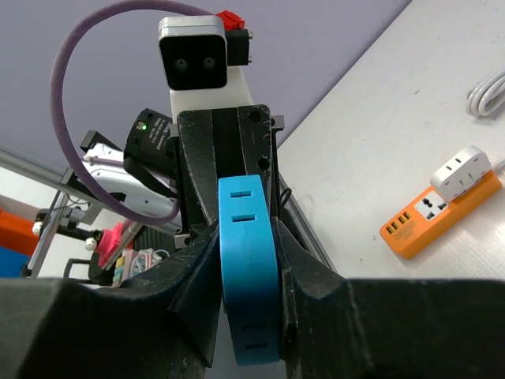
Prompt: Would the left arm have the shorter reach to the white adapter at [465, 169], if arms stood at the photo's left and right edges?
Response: no

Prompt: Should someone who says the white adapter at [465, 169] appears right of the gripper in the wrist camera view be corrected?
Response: no

